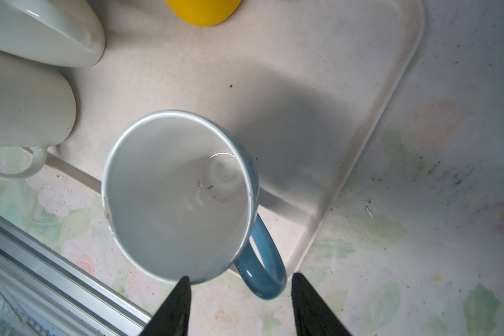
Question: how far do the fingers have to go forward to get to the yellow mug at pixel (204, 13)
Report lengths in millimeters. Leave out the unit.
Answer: 139

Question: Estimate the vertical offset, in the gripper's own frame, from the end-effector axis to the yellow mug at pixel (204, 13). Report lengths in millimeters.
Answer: 131 up

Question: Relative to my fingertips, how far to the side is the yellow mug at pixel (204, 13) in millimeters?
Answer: 30 left

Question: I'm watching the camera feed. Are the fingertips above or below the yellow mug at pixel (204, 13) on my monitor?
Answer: below

